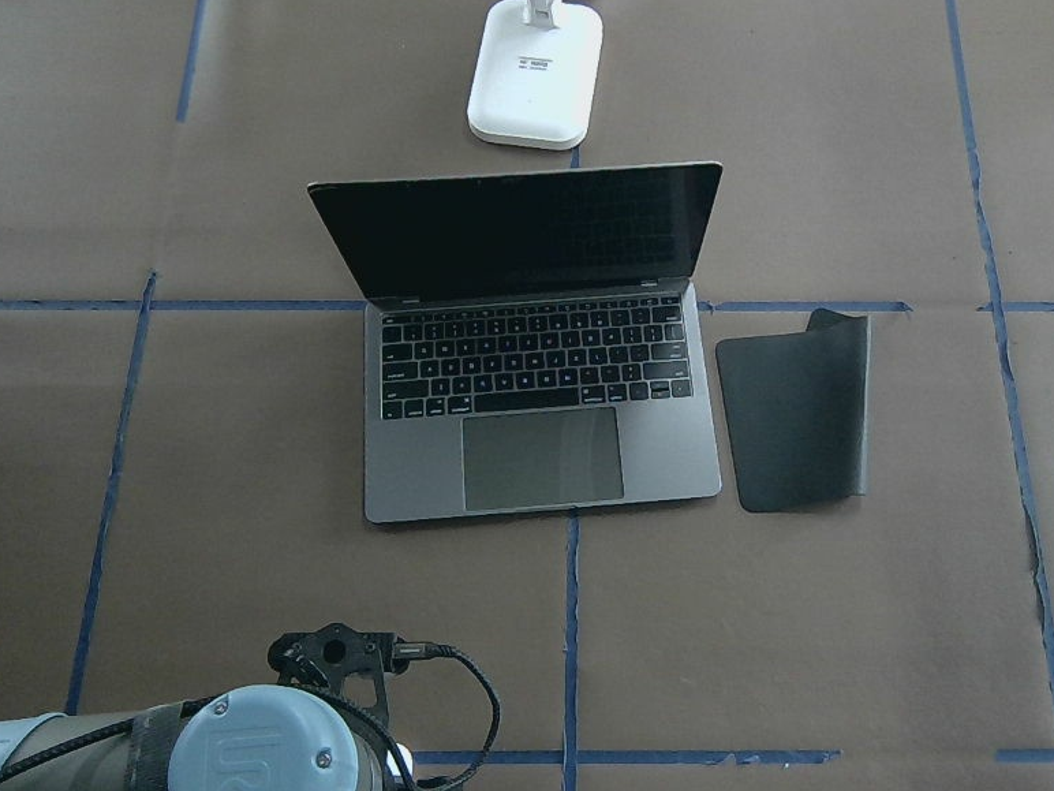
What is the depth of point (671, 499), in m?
0.828
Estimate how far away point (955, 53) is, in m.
1.009
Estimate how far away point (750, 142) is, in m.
0.969
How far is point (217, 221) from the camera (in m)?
0.930
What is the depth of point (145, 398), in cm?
85.8
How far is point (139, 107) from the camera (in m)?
0.975
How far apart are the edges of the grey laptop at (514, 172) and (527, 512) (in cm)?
33.7
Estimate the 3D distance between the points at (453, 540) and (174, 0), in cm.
67.5
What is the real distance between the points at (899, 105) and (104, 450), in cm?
83.6
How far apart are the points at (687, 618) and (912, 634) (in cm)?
18.7
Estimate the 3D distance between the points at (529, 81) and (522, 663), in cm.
57.1
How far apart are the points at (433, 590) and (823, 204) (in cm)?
52.4
